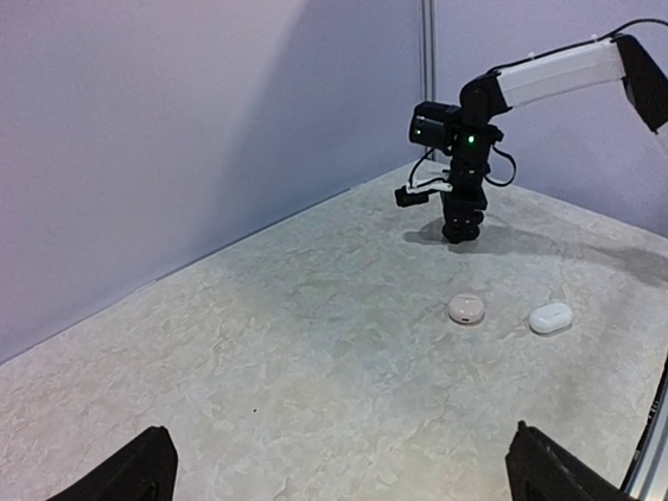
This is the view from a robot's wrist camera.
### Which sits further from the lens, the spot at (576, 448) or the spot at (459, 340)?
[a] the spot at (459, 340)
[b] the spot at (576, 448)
a

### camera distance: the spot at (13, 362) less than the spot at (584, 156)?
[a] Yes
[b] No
a

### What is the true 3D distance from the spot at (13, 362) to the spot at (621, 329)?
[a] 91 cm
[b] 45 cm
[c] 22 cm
a

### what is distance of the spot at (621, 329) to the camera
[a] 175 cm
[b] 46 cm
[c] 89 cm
b

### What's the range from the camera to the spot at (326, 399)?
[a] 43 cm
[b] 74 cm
a

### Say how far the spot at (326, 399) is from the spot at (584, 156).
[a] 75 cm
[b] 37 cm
a

